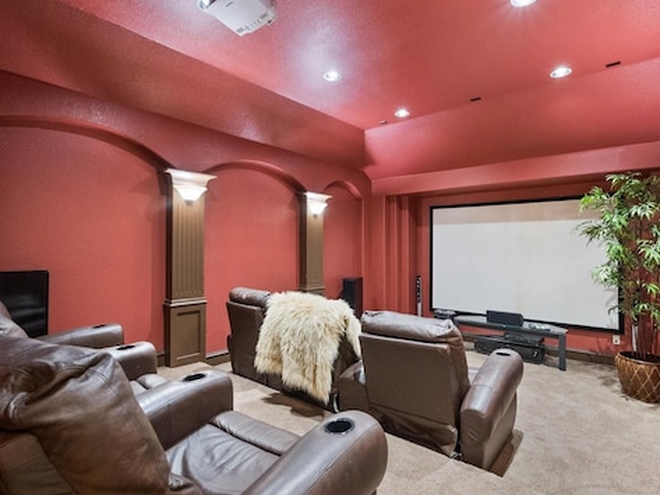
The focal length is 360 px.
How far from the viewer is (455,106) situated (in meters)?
4.21

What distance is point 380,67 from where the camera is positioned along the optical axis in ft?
11.1

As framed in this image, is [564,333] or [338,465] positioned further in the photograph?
[564,333]

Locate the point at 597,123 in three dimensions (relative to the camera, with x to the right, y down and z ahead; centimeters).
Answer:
(293, -135, 378)

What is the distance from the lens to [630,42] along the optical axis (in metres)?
2.77

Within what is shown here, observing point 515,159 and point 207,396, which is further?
point 515,159

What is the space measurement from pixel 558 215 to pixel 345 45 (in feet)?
11.7

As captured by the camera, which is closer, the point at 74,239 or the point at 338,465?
the point at 338,465

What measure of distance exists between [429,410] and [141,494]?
1.75 metres

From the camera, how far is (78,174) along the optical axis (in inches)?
141

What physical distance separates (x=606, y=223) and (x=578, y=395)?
5.76 ft

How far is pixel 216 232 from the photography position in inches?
179

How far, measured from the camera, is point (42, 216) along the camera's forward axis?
3.36 m

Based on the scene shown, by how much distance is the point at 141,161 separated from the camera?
398cm

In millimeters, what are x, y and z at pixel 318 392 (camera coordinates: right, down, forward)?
(-69, 1054, 2595)

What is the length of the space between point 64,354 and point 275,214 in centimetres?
441

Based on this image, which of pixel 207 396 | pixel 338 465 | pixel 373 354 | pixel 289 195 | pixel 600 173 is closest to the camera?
pixel 338 465

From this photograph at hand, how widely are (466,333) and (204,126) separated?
454 centimetres

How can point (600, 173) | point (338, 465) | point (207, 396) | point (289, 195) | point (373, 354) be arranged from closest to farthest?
point (338, 465) → point (207, 396) → point (373, 354) → point (600, 173) → point (289, 195)

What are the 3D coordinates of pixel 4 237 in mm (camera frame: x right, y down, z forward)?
(-2633, -70, 3171)

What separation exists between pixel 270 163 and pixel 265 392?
2.91 meters

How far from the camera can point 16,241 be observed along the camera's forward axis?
3221mm

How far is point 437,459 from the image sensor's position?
205 cm
